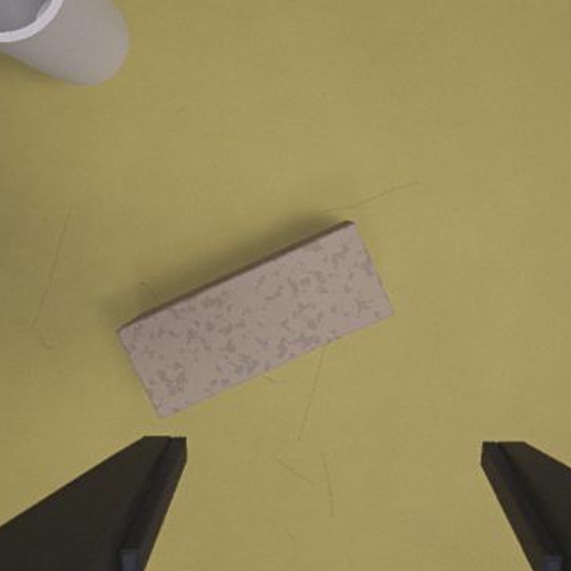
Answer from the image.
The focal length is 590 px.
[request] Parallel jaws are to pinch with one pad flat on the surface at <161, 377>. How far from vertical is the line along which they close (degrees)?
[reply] 0 degrees
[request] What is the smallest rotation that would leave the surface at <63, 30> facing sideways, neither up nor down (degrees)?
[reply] 0 degrees
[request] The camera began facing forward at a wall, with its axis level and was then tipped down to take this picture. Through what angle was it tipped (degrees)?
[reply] 82 degrees
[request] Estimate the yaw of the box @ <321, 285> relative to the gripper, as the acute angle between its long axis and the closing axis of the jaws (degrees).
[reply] 25 degrees
